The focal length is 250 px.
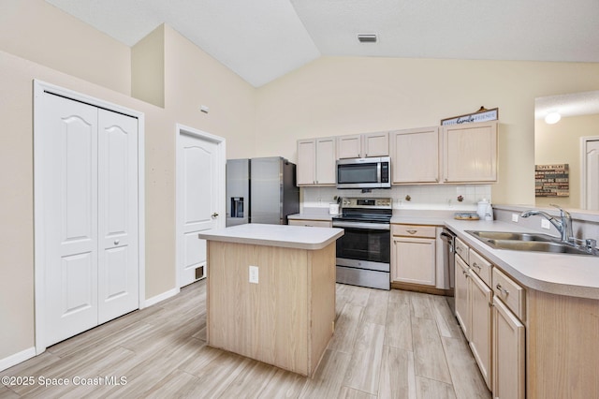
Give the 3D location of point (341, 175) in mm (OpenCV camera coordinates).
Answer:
(612, -351, 3637)

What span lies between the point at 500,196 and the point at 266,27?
377 centimetres

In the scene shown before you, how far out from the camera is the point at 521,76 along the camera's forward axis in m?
3.06

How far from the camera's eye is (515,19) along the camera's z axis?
7.59 ft

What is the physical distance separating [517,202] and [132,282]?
4629 millimetres

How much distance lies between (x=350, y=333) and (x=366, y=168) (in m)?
2.13

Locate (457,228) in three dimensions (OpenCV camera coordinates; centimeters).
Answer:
(150, 27, 235)

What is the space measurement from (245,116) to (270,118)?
1.50ft

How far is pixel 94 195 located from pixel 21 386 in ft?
4.69

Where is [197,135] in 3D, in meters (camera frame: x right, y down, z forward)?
(-1.41, -0.89, 3.43)

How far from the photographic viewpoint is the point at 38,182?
6.28 feet

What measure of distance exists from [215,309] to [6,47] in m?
2.92

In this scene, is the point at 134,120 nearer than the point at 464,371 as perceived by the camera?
No

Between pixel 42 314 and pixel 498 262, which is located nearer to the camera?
pixel 498 262

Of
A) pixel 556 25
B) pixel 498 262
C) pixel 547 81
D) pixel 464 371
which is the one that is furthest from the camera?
pixel 547 81

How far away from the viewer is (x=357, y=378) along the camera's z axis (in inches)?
65.0

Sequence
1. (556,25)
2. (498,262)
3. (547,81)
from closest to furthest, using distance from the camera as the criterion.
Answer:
(498,262) → (556,25) → (547,81)

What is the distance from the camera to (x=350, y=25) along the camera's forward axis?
3047 mm

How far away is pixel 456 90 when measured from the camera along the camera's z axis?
336 cm

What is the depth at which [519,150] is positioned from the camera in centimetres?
310

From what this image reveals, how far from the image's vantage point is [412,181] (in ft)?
10.8

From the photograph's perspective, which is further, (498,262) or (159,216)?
(159,216)

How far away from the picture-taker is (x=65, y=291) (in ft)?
6.86
